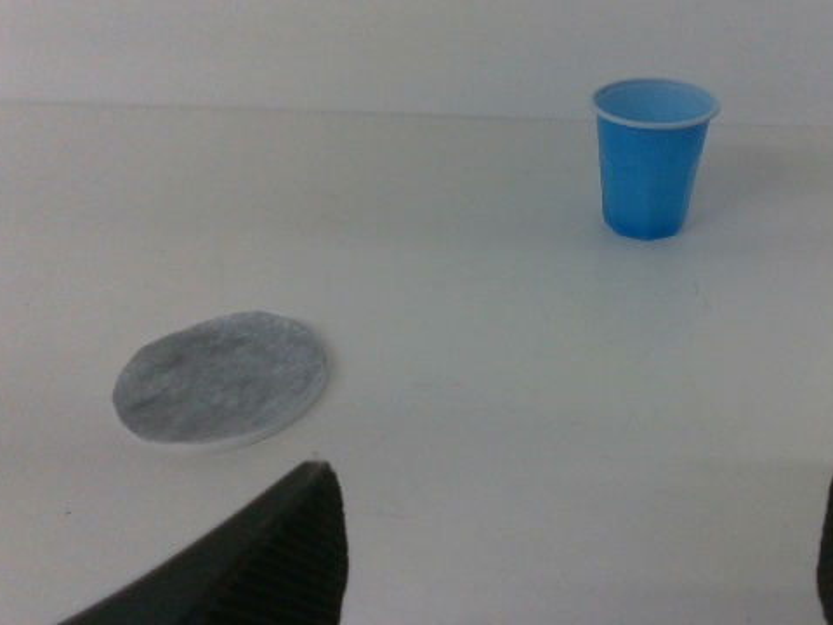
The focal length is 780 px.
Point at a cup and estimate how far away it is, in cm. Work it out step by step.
Position in the image: (649, 158)
Endpoints: (655, 78), (655, 238)
Span in pixels = 238 - 78 = 160 px
Physical span ≈ 9.3 cm
Distance = focal length × physical span / span in pixels = 780 × 9.3 / 160 = 45.3 cm
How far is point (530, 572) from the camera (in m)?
0.274
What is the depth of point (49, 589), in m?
0.268
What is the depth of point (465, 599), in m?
0.265
